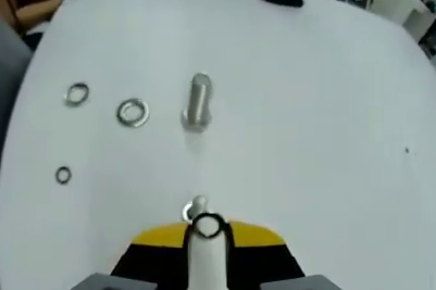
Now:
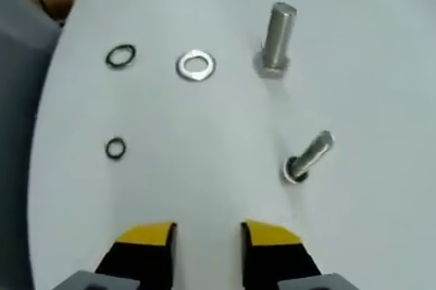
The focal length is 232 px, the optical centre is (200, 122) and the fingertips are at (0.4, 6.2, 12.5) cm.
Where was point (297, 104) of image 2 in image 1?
[209, 157]
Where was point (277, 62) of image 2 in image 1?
[200, 119]
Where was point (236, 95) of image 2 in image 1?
[160, 144]
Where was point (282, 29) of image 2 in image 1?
[201, 97]
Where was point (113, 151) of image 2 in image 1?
[61, 177]
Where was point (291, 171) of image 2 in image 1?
[188, 215]
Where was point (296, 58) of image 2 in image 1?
[222, 113]
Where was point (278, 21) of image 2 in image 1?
[197, 90]
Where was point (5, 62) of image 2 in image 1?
out of view
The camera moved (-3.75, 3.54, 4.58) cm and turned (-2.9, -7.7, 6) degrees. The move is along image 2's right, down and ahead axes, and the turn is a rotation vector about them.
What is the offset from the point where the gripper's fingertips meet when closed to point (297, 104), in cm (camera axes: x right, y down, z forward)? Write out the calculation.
In image 1: (209, 157)
Lens distortion: too large to triangulate
Depth by eye: about 18.4 cm
Right of the camera: about 8.3 cm
Down from the camera: about -1.5 cm
From the fingertips = (right, down, depth) - fingertips = (8.3, -1.5, 18.4) - (0.4, 6.2, 12.5) = (7.9, -7.7, 5.9) cm
Is that point where the fingertips would close? no
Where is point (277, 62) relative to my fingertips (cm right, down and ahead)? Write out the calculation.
In image 1: (200, 119)
Lens distortion: too large to triangulate
Depth by eye: about 18.8 cm
Right of the camera: about 6.7 cm
Down from the camera: about -5.3 cm
From the fingertips = (right, down, depth) - fingertips = (6.7, -5.3, 18.8) - (0.4, 6.2, 12.5) = (6.3, -11.5, 6.3) cm
Is that point where the fingertips would close? no
